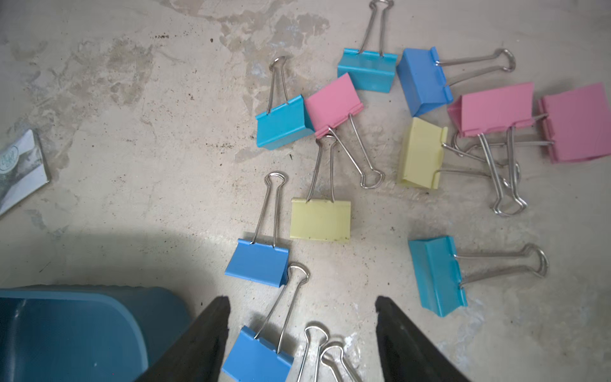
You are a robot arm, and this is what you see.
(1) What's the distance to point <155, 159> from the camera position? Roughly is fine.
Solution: That's 25 cm.
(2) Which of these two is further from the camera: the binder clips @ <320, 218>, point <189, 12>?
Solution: Point <189, 12> lies farther out.
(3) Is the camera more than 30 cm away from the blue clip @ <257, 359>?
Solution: no
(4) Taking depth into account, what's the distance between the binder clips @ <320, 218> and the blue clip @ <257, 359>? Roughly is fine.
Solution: My estimate is 12 cm.
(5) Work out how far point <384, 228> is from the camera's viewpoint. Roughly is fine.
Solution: Its depth is about 19 cm.
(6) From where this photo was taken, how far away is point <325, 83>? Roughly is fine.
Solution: 22 cm.
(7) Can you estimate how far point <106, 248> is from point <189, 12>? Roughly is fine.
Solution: Looks like 28 cm.
